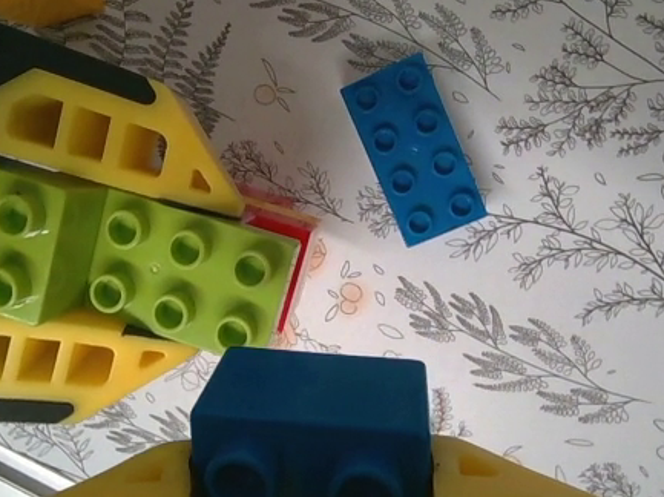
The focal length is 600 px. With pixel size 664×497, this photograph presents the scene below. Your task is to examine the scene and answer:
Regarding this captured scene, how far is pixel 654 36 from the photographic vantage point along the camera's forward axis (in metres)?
0.219

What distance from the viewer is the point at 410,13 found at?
0.226 m

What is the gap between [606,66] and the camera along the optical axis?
22.3cm

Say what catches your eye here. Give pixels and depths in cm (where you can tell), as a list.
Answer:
- red brick (298, 279)
- table (603, 62): 22.3 cm

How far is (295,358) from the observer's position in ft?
0.301

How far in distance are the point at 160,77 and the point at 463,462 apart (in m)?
0.205

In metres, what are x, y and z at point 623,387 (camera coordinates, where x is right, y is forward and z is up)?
(0.117, 0.246, -0.056)

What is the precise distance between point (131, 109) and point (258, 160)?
112mm

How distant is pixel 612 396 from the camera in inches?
9.75

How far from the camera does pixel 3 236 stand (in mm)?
121

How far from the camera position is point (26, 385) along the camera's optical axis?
13.6 cm

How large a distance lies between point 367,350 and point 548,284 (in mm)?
77

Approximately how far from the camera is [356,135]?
0.237 meters

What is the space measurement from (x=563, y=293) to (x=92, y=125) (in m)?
0.187

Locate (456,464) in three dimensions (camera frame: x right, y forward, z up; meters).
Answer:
(0.017, 0.083, -0.029)

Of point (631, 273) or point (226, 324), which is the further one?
point (631, 273)

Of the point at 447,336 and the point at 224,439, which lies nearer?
the point at 224,439

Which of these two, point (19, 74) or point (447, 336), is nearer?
point (19, 74)
